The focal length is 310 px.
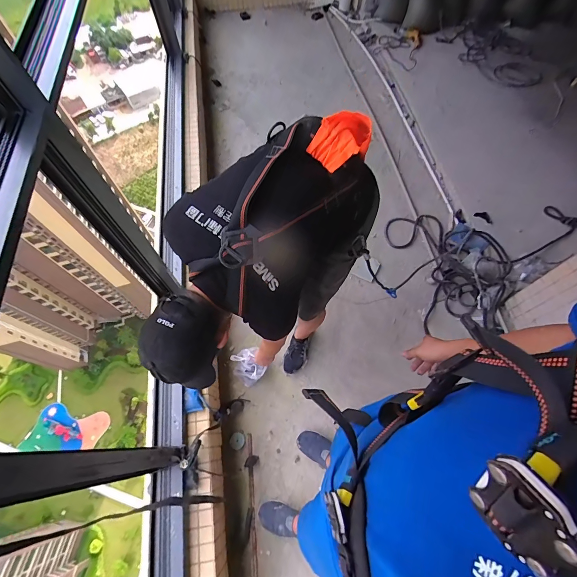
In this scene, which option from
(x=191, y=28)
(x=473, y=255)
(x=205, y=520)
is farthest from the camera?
(x=191, y=28)

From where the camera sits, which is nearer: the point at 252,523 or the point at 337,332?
the point at 252,523

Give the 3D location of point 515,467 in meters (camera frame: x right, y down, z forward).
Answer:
(0.110, 0.087, 0.151)

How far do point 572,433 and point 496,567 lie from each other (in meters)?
0.103

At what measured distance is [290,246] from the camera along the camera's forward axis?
95.0cm

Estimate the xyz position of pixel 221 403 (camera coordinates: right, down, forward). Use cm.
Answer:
(-29.6, 50.9, 137.3)

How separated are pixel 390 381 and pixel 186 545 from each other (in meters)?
0.979

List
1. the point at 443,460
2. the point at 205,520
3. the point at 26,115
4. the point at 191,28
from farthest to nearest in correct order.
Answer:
the point at 191,28, the point at 205,520, the point at 26,115, the point at 443,460

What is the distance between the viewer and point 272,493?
126.4 centimetres

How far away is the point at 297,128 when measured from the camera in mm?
724

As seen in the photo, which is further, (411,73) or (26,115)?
(411,73)

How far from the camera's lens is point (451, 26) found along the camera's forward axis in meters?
1.597

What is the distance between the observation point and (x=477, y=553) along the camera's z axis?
0.205 meters

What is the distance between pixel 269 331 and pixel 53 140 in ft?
2.254

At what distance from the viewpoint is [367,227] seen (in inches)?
36.27

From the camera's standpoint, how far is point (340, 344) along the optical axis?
59.72 inches

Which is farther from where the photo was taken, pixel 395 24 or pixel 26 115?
pixel 395 24

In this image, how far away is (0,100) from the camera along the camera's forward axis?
0.610 meters

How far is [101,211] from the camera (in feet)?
2.994

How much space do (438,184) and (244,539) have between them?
1.963 metres

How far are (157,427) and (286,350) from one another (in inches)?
24.29

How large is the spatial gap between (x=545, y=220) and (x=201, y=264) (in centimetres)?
170.2

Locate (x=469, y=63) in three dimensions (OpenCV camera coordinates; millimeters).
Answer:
(968, -1201, 1664)
